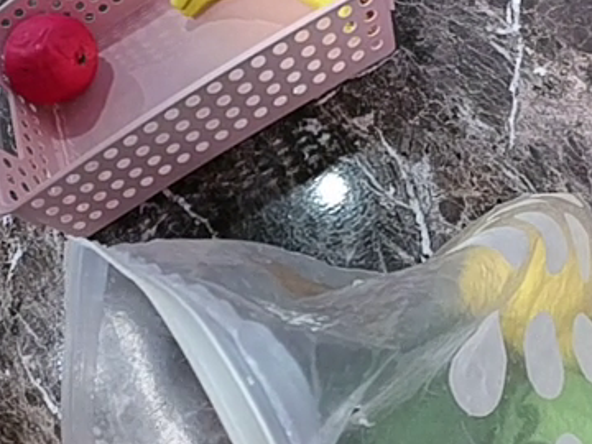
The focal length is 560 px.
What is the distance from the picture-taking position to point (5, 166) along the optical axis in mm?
346

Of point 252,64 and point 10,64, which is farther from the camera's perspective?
point 10,64

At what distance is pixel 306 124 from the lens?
1.242 feet

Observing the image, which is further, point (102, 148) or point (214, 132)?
point (214, 132)

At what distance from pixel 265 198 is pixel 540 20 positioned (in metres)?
0.231

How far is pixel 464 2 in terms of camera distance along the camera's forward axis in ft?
1.240

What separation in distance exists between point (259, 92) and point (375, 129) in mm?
80

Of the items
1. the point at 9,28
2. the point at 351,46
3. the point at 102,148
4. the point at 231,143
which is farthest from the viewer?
the point at 9,28

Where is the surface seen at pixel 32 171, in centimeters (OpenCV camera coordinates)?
(-19.1, -3.5, 37.6)

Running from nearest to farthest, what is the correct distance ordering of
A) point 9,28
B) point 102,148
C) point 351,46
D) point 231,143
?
point 102,148 → point 351,46 → point 231,143 → point 9,28

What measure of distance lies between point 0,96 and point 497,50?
1.208ft

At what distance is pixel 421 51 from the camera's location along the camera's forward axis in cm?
37.4

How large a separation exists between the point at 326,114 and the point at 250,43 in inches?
3.61

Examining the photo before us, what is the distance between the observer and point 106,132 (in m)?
0.423

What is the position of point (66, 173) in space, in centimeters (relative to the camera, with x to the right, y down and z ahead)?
(-13.6, -2.8, 31.5)

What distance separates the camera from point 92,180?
0.338 m

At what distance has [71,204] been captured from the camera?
34.4 cm

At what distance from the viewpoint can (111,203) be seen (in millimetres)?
367

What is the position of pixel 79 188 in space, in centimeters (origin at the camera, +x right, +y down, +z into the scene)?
(-13.6, -2.0, 33.6)

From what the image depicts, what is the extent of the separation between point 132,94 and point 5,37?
0.423 feet

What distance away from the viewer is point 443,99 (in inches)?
14.04

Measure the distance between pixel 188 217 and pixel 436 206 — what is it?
0.164 m

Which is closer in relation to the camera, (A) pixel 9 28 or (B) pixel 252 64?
(B) pixel 252 64
